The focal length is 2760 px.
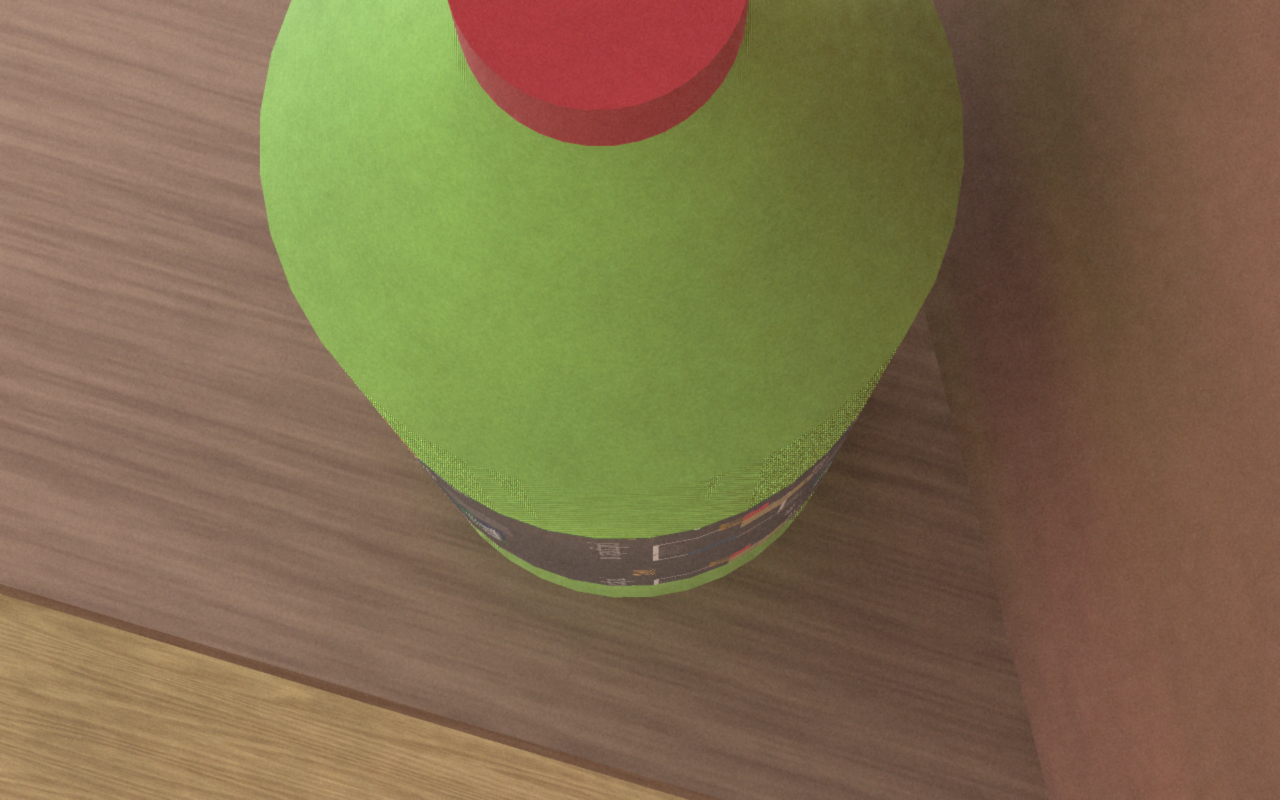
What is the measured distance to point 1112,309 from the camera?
0.382 m

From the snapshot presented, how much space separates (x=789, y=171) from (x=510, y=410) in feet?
0.155

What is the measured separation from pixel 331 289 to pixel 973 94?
0.156 m

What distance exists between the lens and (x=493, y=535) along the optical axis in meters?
0.496

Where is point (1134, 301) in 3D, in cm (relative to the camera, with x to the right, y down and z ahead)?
(6.6, -1.3, 36.6)

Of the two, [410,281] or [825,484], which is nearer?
[410,281]

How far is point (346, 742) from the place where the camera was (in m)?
1.250

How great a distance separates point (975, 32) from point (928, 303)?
135 millimetres

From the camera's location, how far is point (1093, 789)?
502 mm

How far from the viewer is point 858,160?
0.316 metres

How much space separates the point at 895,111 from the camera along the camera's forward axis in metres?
0.324

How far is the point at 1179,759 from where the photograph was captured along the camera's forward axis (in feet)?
1.350

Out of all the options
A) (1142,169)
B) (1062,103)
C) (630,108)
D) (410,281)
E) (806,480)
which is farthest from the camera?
(806,480)

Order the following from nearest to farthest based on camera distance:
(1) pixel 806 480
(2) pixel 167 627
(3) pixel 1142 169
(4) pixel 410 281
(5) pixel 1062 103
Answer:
(4) pixel 410 281 < (3) pixel 1142 169 < (5) pixel 1062 103 < (1) pixel 806 480 < (2) pixel 167 627

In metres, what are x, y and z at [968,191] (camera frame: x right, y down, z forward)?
(0.057, -0.036, 0.482)

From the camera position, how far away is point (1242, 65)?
286 millimetres

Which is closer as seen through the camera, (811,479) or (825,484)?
(811,479)

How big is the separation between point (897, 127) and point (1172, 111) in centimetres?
3.2

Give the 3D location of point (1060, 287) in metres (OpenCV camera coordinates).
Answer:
(0.064, -0.017, 0.417)

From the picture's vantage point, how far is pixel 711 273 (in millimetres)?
307

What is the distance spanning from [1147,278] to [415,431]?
0.096 metres

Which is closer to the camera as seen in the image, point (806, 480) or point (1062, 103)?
point (1062, 103)

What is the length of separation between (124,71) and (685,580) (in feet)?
0.541
